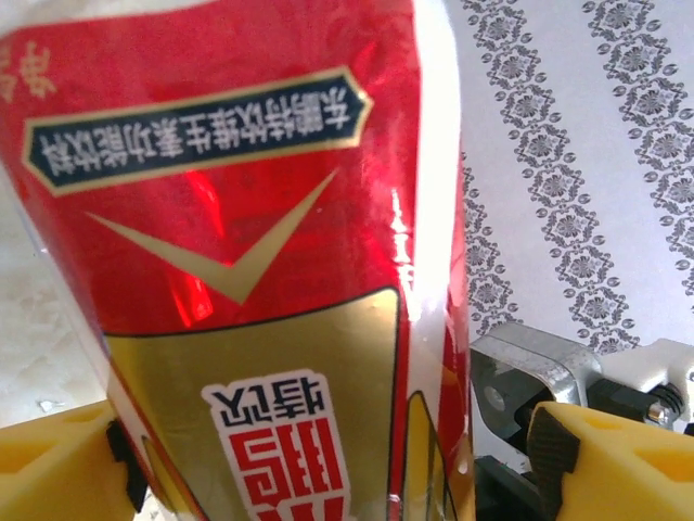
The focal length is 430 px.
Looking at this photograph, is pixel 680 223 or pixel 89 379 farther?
pixel 680 223

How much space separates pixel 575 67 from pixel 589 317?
1.120 feet

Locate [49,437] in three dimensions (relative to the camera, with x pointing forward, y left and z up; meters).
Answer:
(0.071, 0.049, -0.029)

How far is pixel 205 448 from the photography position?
0.066m

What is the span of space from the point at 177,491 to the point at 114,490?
1.7cm

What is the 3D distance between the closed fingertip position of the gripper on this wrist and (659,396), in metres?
0.103

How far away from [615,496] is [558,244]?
0.599m

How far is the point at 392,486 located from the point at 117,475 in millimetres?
51

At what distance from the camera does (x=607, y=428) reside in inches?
3.04

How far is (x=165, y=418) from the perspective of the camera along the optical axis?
0.212ft

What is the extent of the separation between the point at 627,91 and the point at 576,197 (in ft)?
0.473

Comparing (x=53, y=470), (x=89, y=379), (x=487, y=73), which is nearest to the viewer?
(x=53, y=470)

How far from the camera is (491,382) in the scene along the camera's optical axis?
14.9cm

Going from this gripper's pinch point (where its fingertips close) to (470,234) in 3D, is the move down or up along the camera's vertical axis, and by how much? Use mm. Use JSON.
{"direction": "up", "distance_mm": 79}

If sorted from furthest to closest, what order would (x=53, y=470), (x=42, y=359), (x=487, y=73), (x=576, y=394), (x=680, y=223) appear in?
1. (x=487, y=73)
2. (x=680, y=223)
3. (x=42, y=359)
4. (x=576, y=394)
5. (x=53, y=470)

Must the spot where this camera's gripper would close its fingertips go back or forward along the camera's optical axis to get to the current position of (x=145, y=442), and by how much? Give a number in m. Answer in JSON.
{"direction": "back", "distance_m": 0.026}

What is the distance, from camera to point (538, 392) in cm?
13.4

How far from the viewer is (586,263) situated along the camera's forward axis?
23.12 inches

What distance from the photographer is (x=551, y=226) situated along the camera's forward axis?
1.971 ft

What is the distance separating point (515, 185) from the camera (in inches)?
24.22

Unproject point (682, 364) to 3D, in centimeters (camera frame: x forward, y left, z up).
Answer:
(13.1, -10.6, -3.1)

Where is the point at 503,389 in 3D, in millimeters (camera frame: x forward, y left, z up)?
(146, -56, -43)

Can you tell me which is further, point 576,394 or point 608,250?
point 608,250

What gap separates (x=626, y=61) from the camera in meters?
0.545

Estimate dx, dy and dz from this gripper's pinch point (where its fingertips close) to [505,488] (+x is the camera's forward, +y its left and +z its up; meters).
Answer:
(0.072, -0.064, -0.054)

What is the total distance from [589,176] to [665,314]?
0.679 ft

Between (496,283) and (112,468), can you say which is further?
(496,283)
